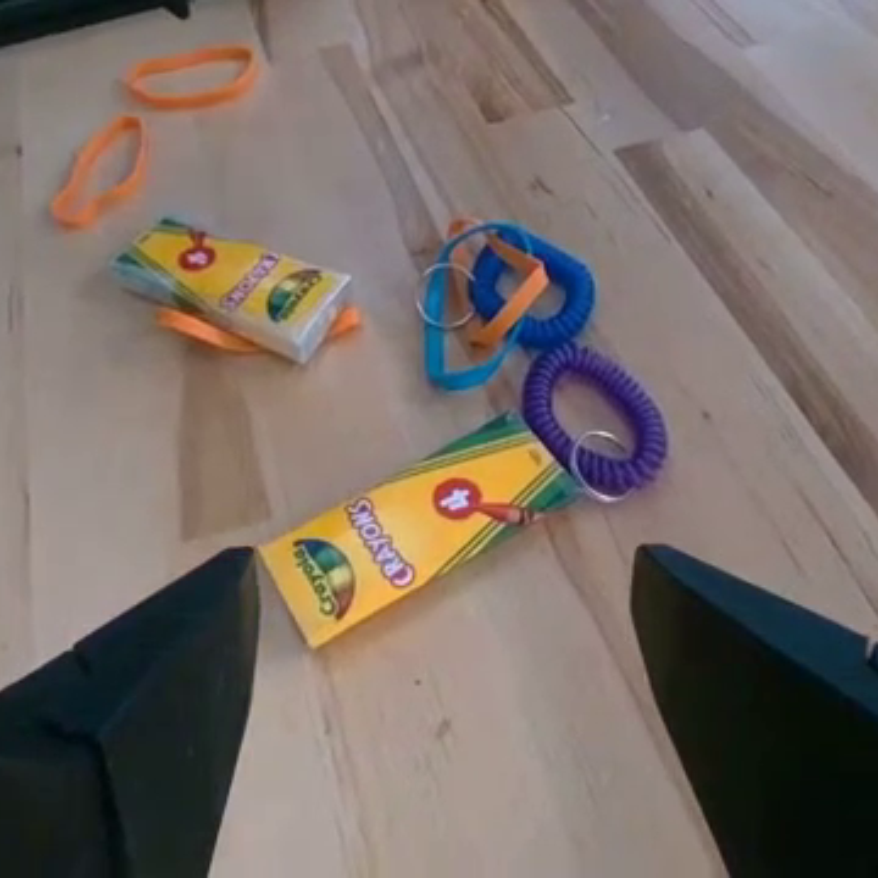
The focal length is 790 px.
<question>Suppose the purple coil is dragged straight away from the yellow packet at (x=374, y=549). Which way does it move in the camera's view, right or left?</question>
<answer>Right.</answer>
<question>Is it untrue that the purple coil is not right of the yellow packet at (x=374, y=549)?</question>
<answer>Yes.</answer>
